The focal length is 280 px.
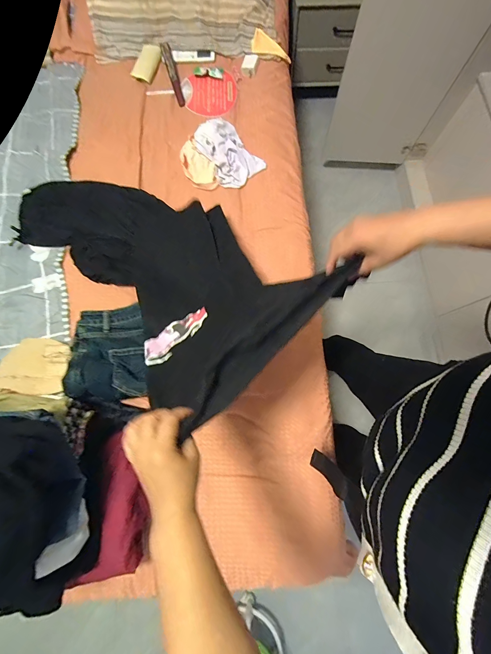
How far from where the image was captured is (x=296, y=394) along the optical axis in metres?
0.752

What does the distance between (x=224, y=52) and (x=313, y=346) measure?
1204mm

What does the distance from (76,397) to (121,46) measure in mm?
1308

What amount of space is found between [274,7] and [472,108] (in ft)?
2.971

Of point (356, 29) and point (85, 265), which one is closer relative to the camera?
point (85, 265)

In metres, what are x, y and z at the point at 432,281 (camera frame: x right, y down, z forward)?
(0.888, -0.216, 1.273)

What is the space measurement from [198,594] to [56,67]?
5.311 ft

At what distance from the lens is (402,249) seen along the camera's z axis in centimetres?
33.9

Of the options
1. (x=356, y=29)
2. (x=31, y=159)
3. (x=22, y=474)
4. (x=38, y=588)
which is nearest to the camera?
(x=22, y=474)

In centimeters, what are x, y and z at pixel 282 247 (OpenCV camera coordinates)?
(11.4, -24.3, 83.9)

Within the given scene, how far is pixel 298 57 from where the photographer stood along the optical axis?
57.07 inches

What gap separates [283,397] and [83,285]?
2.126 ft

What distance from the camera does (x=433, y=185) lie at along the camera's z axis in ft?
4.481

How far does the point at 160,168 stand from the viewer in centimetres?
94.7

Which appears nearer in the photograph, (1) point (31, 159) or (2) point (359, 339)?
(1) point (31, 159)

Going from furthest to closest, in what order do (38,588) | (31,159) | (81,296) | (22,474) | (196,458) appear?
1. (31,159)
2. (81,296)
3. (38,588)
4. (22,474)
5. (196,458)

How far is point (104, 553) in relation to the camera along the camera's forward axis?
620 millimetres

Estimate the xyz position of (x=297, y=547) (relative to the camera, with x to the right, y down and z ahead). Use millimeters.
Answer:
(120, 495, 672)

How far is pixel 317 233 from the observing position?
147.3 cm

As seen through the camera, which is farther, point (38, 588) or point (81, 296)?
point (81, 296)

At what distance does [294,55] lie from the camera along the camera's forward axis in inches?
56.99

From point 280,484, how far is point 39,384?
0.623m

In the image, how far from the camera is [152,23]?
1.037 metres
